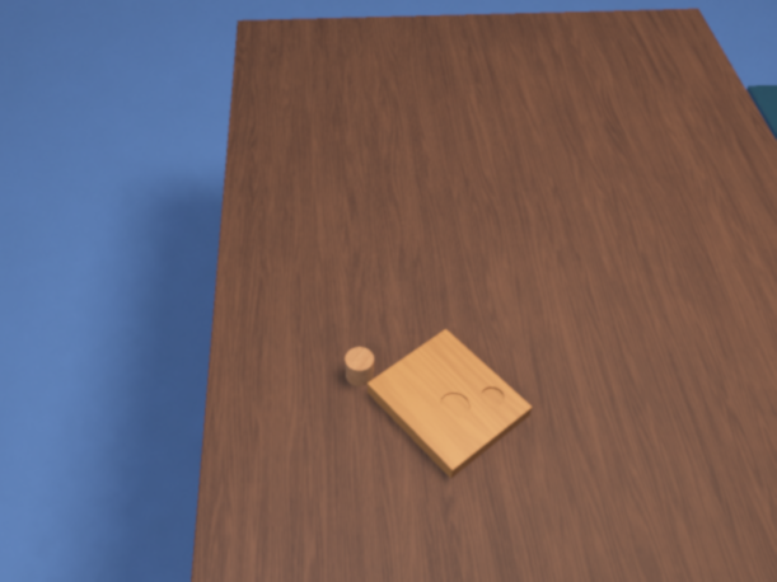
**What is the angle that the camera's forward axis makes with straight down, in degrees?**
~40°

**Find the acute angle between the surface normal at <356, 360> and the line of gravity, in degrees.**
~0°

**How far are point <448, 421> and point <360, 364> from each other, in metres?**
~0.14 m

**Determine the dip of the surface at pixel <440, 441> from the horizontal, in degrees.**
~0°

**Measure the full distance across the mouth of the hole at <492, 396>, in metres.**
~0.03 m

